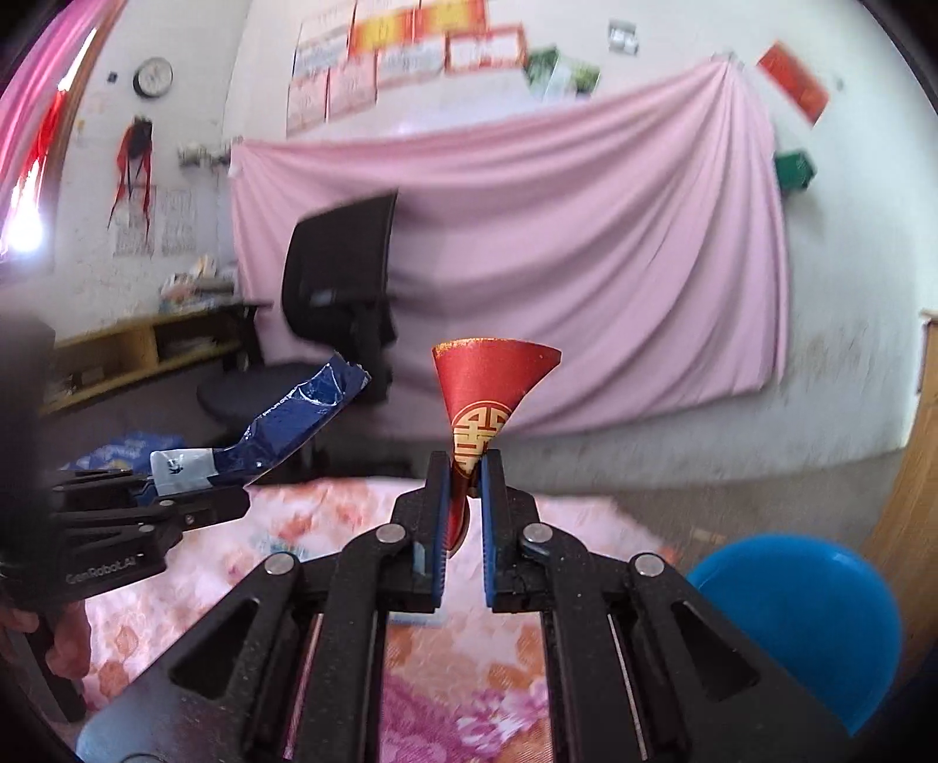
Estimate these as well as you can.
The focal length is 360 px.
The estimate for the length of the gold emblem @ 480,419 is 0.022 meters.
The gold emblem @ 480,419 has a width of 0.014 meters.
